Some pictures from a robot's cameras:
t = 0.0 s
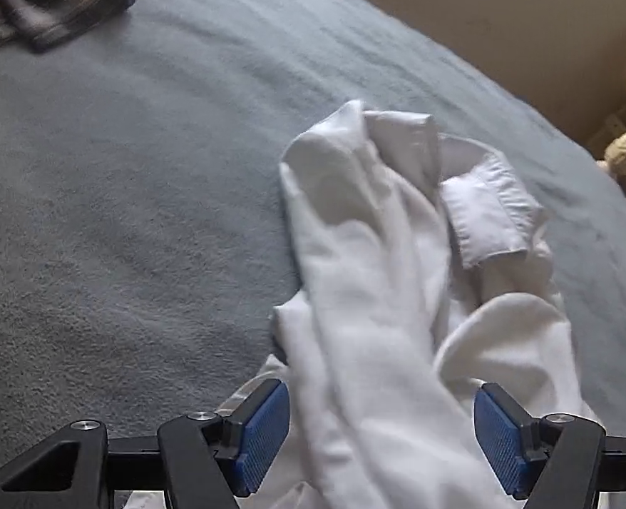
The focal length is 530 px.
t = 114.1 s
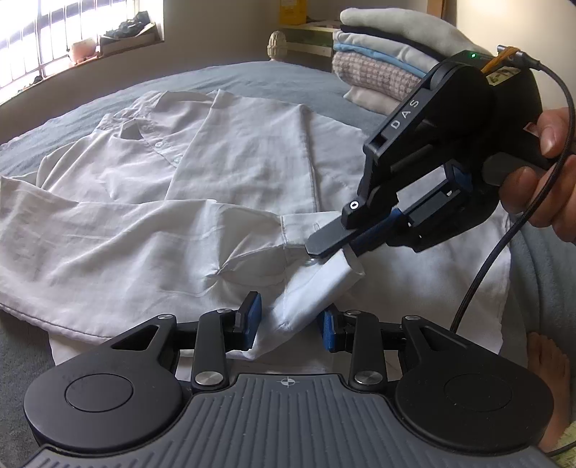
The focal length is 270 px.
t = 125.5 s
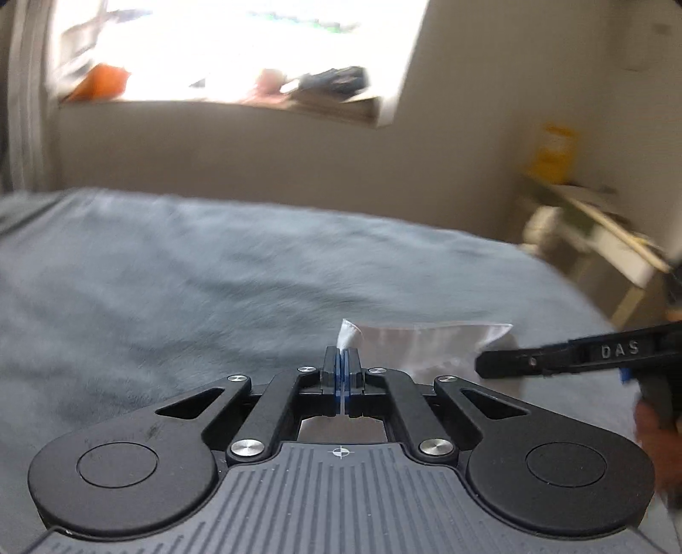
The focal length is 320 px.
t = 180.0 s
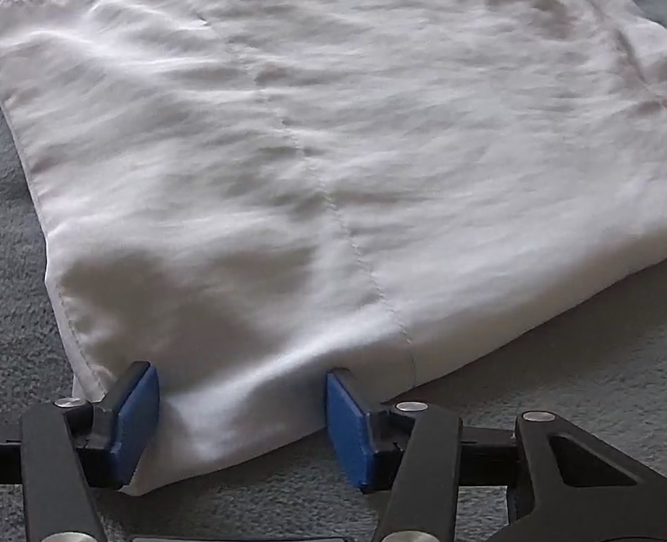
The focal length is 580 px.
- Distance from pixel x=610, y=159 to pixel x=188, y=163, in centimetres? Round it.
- About 18 cm, straight-line.
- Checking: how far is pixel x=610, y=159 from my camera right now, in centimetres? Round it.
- Close to 23 cm.
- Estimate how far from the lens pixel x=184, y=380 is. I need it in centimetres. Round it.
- About 15 cm from the camera.
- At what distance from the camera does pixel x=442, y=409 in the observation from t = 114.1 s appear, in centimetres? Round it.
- That's 5 cm.
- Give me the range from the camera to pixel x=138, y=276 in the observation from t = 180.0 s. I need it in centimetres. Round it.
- It's roughly 16 cm from the lens.
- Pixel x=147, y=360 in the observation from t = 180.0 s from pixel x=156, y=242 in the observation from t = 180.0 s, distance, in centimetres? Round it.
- The distance is about 4 cm.
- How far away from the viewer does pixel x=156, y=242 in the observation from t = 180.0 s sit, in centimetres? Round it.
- 17 cm from the camera.
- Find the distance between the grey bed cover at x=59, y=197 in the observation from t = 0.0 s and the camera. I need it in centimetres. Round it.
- The camera is 24 cm from the grey bed cover at x=59, y=197 in the observation from t = 0.0 s.
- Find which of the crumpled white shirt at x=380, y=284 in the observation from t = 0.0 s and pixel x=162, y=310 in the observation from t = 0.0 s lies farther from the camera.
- The crumpled white shirt at x=380, y=284 in the observation from t = 0.0 s is deeper.
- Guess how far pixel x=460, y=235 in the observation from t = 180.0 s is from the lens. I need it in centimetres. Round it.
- Depth: 19 cm.
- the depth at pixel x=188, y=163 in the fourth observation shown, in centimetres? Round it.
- Its depth is about 19 cm.
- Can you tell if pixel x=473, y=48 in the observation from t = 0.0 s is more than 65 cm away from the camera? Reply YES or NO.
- YES.
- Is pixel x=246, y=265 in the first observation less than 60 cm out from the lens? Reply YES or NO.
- YES.
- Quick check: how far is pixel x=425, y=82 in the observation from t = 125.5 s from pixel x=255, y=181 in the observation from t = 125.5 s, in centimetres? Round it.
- About 76 cm, straight-line.
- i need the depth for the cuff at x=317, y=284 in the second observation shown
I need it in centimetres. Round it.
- Maybe 13 cm.
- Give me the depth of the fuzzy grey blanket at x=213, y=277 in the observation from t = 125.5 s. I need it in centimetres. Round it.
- 36 cm from the camera.
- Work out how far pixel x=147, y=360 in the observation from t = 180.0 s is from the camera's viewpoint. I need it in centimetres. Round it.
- I'd say 15 cm.
